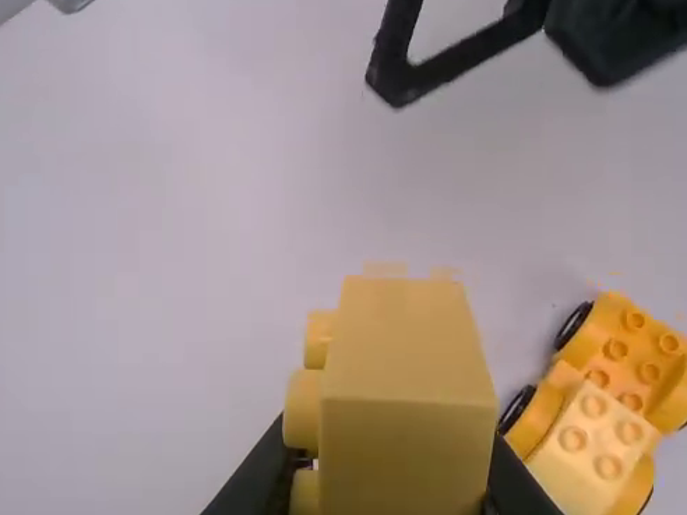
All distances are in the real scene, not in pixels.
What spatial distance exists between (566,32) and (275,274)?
22.0 cm

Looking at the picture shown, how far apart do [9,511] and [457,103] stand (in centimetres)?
30.2

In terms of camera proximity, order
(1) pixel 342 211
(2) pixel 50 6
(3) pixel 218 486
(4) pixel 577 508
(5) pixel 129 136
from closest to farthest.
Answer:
1. (4) pixel 577 508
2. (3) pixel 218 486
3. (1) pixel 342 211
4. (5) pixel 129 136
5. (2) pixel 50 6

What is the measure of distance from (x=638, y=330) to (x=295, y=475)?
21.3 cm

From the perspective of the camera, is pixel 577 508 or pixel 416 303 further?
pixel 577 508

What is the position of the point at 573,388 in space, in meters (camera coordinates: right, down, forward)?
(0.097, 0.056, 0.227)

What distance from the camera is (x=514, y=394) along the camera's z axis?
0.255m

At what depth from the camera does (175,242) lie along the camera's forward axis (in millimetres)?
296

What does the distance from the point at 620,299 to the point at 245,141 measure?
8.44 inches

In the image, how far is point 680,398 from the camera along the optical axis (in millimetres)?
219

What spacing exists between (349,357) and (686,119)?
1.013 ft

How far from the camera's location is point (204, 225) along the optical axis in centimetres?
29.8

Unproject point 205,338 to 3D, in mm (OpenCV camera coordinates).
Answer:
(-68, 40, 277)

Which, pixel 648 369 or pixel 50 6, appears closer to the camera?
pixel 648 369

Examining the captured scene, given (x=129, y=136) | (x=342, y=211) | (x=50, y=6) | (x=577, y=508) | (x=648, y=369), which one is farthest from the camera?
(x=50, y=6)

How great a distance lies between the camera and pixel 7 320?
0.289 meters

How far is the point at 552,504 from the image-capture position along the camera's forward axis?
2.47 inches

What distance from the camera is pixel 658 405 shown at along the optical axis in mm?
224

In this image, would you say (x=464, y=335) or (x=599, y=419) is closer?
(x=464, y=335)

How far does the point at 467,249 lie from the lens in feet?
0.920

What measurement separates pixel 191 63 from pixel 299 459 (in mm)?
310

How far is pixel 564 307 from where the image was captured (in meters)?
0.266

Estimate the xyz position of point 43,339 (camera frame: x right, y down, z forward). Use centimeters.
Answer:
(-15.1, 4.1, 28.4)
